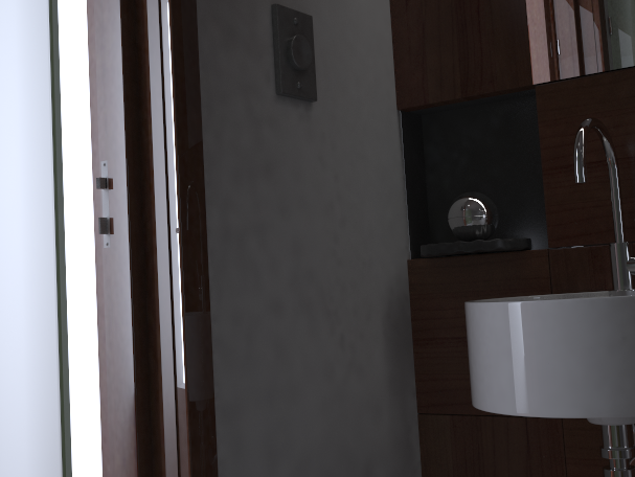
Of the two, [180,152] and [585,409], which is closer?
[585,409]

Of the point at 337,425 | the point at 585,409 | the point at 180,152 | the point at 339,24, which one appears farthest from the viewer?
the point at 339,24

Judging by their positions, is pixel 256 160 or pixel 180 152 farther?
pixel 256 160

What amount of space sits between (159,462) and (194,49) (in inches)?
25.1

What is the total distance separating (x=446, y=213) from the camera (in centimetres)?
202

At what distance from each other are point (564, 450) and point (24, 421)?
5.21 ft

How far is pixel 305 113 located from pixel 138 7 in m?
0.37

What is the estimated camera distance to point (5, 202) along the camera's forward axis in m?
0.29

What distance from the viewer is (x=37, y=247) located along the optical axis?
30cm

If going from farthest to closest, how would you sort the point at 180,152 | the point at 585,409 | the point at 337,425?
the point at 337,425 → the point at 180,152 → the point at 585,409

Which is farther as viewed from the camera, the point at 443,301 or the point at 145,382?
the point at 443,301

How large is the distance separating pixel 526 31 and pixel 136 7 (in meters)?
0.77

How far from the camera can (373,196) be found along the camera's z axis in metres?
1.86

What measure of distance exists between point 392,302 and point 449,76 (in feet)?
1.57

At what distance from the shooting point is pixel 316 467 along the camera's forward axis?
5.37 feet

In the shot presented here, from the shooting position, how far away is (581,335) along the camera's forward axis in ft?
4.27

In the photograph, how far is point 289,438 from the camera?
5.19ft

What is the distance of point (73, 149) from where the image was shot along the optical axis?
326 cm

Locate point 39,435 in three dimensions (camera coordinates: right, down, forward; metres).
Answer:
(-0.09, 0.06, 0.30)

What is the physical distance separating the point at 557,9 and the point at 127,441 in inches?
43.3

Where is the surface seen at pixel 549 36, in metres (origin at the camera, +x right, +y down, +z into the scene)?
(0.45, -0.39, 1.75)

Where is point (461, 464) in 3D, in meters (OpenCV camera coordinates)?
(0.29, 0.45, 1.86)

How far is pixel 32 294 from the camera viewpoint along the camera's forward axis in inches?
11.7
